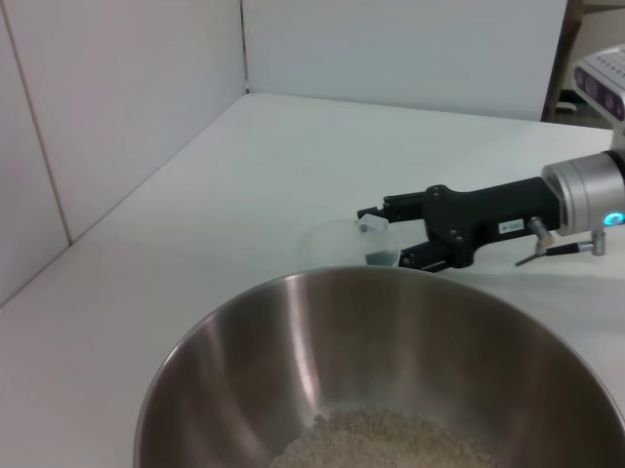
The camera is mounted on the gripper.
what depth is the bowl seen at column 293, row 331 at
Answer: 36.5 centimeters
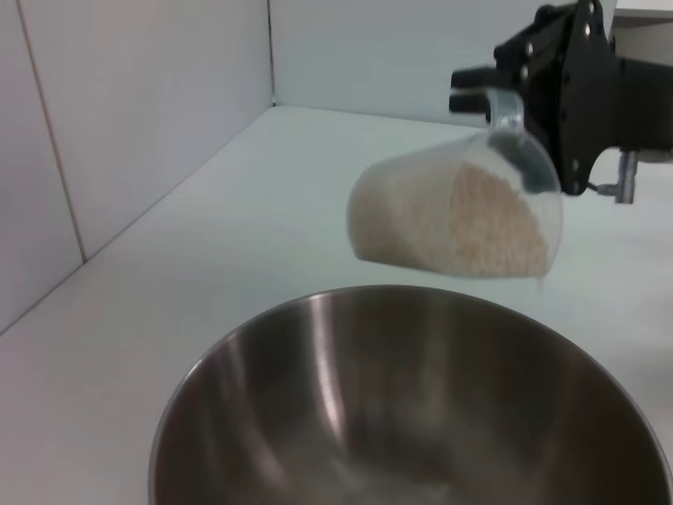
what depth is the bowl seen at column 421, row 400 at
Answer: 38.5 centimeters
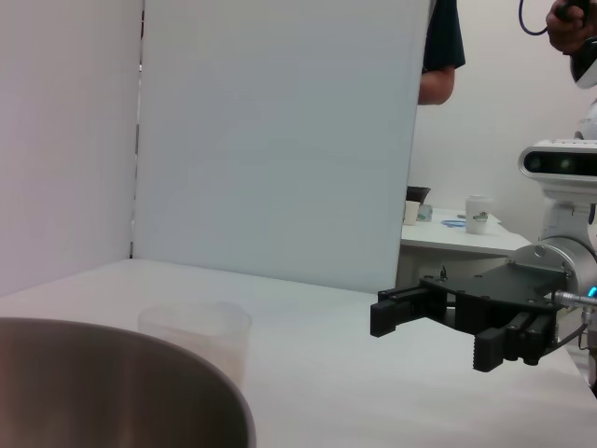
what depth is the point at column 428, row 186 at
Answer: 245.4 centimeters
